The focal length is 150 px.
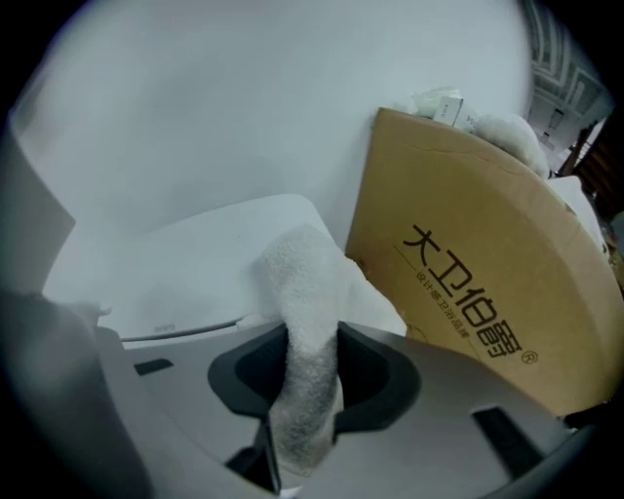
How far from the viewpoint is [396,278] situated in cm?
38.7

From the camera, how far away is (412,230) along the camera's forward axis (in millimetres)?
297

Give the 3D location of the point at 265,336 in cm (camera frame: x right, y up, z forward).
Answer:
(-2.8, -5.1, 7.6)

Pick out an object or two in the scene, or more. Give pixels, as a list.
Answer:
- cloth [302, 277]

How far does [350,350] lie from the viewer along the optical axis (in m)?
0.08

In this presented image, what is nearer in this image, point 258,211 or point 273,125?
point 258,211

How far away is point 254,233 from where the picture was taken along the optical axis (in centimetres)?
18.7

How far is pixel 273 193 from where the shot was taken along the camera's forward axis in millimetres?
348

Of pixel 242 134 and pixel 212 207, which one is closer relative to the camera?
pixel 242 134

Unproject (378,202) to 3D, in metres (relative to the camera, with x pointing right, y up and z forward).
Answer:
(0.178, 0.131, 0.375)

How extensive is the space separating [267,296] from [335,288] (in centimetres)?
7.1

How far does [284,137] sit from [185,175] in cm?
22.3

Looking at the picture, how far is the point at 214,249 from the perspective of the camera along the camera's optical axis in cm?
16.9

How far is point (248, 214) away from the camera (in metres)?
0.21

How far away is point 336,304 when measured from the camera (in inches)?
4.11

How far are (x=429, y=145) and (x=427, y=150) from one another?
0.01 m

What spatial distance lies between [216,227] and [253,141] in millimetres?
196

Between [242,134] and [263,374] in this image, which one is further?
[242,134]
